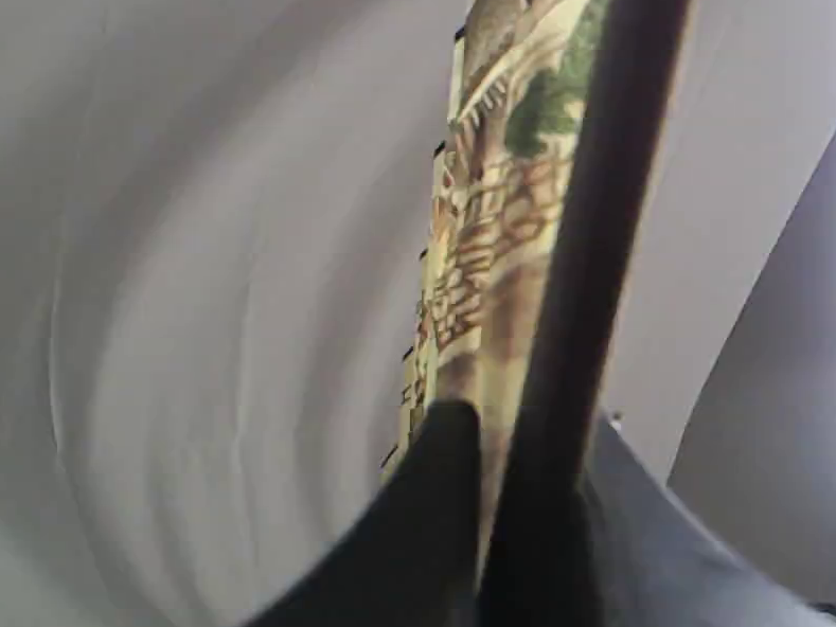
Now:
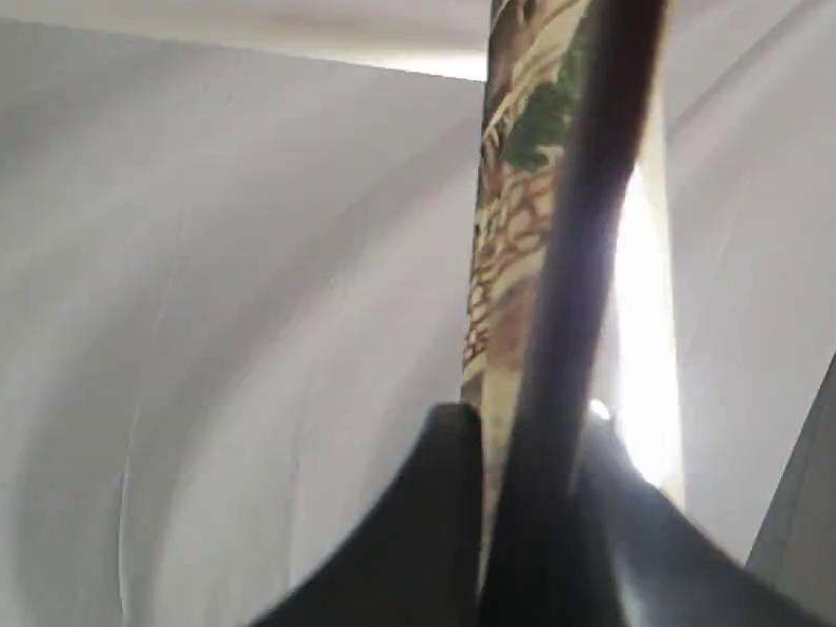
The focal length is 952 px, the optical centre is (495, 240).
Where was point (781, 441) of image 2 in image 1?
[749, 265]
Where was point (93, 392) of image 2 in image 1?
[12, 207]
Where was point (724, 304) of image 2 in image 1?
[705, 119]
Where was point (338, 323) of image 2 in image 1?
[290, 134]
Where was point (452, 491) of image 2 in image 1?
on the gripper
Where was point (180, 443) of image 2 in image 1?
[115, 264]
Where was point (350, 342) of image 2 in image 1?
[303, 156]
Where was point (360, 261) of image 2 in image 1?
[314, 63]
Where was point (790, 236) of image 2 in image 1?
[781, 45]
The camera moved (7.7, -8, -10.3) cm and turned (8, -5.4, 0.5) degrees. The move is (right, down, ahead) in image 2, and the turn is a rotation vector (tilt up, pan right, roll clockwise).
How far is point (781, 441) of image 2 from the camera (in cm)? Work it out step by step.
Match in image 1: (749, 265)
Lens distortion: small
Corrected for the turn = (749, 265) rotated by (-8, 5.4, -0.5) degrees = (853, 400)
Shift in x = 853 - 781 = 72 px
Pixels from centre = 853 - 495 = 358 px
Depth = (focal length × move right - pixels from centre × move ahead) / shift = (952 × 7.7 - 358 × (-10.3)) / 72 = (7330.4 - (-3687.4)) / 72 = 11017.8 / 72 = 153.0 cm
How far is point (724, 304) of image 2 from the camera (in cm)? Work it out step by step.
Match in image 1: (705, 119)
Lens distortion: small
Corrected for the turn = (705, 119) rotated by (-8, 5.4, -0.5) degrees = (799, 249)
Shift in x = 799 - 724 = 75 px
Pixels from centre = 799 - 495 = 304 px
Depth = (focal length × move right - pixels from centre × move ahead) / shift = (952 × 7.7 - 304 × (-10.3)) / 75 = (7330.4 - (-3131.2)) / 75 = 10461.6 / 75 = 139.5 cm
